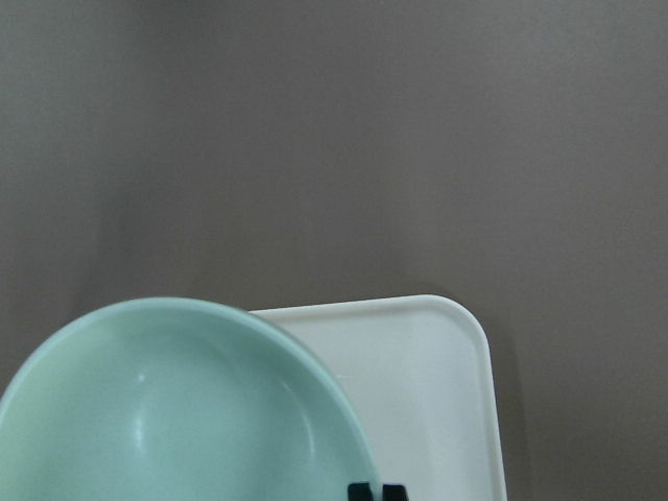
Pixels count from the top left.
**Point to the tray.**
(418, 385)

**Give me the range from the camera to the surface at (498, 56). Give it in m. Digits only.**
0.287

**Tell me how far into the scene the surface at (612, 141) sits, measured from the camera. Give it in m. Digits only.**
0.273

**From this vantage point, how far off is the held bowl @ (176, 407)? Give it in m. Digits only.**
0.203

